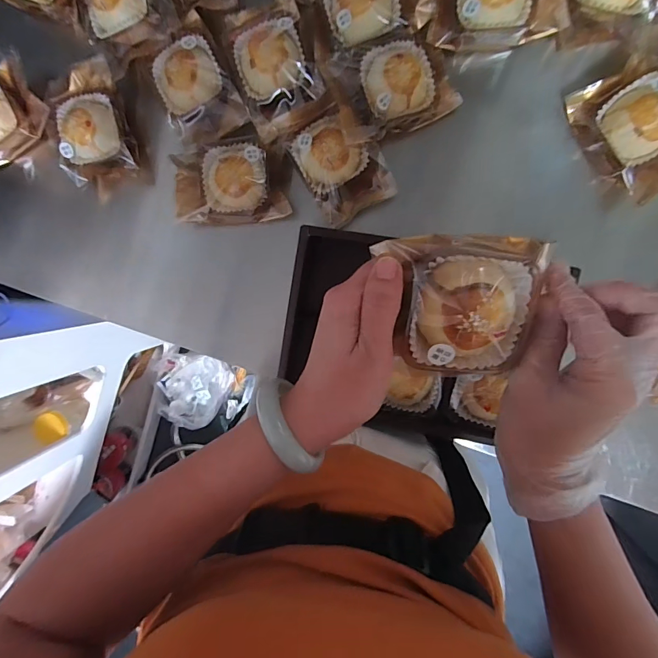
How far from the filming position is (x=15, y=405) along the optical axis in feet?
3.058

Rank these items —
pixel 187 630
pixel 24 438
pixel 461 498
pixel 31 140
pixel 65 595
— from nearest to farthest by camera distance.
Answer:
pixel 187 630 < pixel 65 595 < pixel 461 498 < pixel 31 140 < pixel 24 438

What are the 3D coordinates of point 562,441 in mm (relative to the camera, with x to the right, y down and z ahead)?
(127, 61, 218)

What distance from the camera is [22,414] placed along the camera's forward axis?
0.955 m

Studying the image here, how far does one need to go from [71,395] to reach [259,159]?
83.9 centimetres

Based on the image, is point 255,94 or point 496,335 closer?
point 496,335

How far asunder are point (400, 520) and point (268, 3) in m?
0.488

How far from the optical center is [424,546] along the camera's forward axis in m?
0.286

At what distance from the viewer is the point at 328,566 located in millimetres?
258

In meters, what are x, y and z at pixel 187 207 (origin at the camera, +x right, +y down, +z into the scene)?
(-0.152, -0.131, 0.432)

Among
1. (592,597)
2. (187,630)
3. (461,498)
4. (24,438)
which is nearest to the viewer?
(187,630)

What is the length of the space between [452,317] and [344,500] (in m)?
0.171

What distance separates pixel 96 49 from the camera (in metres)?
0.417

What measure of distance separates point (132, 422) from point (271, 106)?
1223 millimetres

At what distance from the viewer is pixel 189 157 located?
42.1cm

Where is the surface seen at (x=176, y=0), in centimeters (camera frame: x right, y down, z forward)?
(-15.2, -32.6, 39.9)

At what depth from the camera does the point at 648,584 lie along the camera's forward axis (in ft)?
2.831

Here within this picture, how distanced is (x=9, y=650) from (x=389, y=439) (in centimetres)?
29.4

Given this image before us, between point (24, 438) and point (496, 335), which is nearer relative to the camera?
point (496, 335)

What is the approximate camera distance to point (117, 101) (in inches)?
17.03

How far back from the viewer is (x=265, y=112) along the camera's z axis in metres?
0.411

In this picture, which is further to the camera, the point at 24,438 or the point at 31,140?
the point at 24,438

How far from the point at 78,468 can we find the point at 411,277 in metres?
1.105
